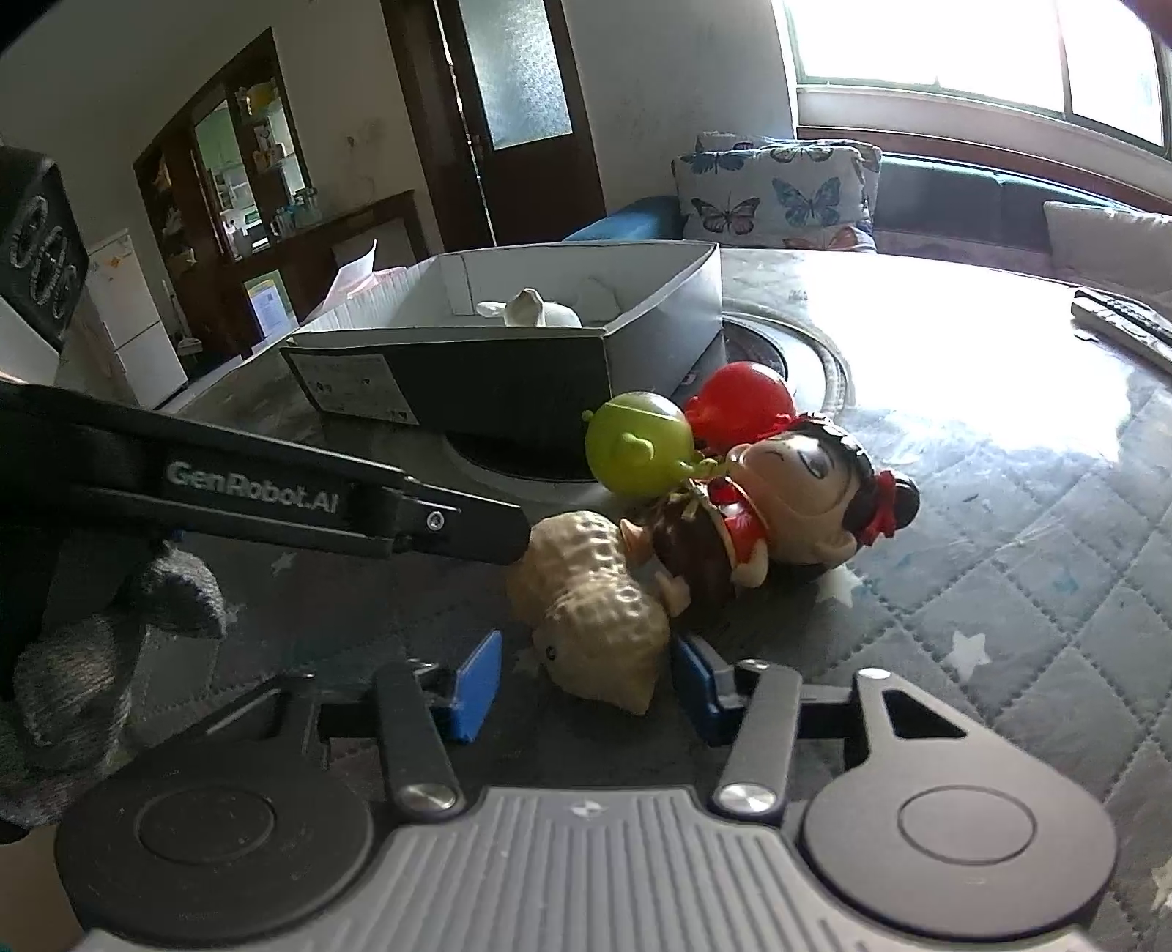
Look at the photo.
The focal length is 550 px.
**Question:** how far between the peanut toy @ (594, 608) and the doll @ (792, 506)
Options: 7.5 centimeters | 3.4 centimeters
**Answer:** 7.5 centimeters

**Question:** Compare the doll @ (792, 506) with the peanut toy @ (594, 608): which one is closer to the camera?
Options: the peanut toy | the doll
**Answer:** the peanut toy

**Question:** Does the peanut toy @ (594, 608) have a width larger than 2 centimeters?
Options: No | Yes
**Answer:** Yes

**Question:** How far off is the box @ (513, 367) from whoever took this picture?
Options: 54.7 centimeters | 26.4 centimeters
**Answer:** 26.4 centimeters

